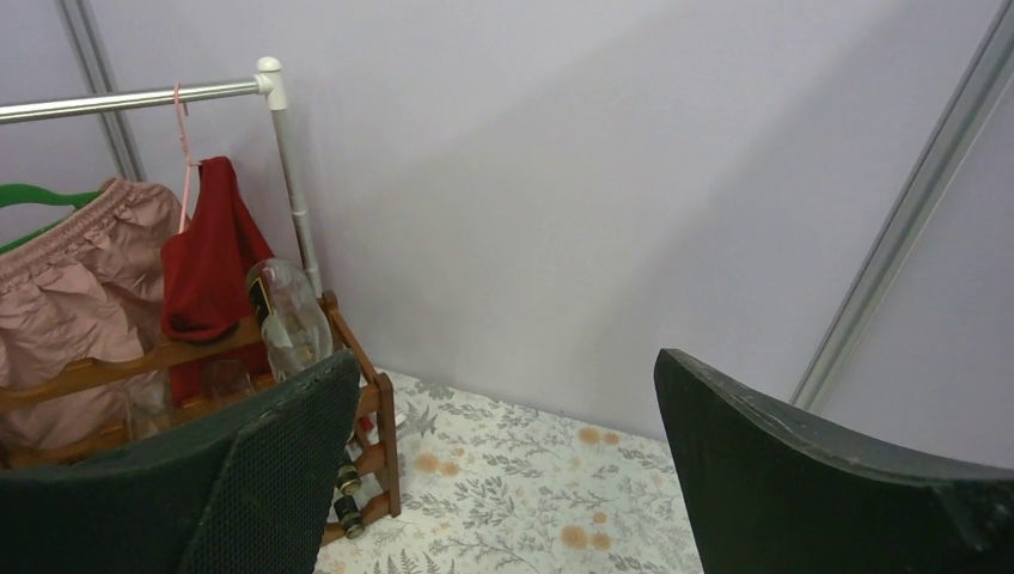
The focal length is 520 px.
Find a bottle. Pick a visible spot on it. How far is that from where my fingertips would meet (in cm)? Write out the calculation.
Where the fingertips would meet: at (509, 356), depth ~ 14.9 cm
Bottle: at (280, 292), depth ~ 68.4 cm
Ahead = object depth - fingertip depth = 68.4 - 14.9 = 53.5 cm
Right of the fingertips ~ -30.6 cm
Down from the fingertips ~ -1.9 cm
Total distance = sqrt(ahead**2 + right**2 + down**2) = sqrt(53.5**2 + (-30.6)**2 + (-1.9)**2) = 61.7 cm
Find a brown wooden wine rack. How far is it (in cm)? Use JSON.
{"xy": [90, 373], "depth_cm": 62.6}
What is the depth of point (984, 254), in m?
0.608
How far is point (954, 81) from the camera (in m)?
0.558
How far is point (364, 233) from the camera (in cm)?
87.5
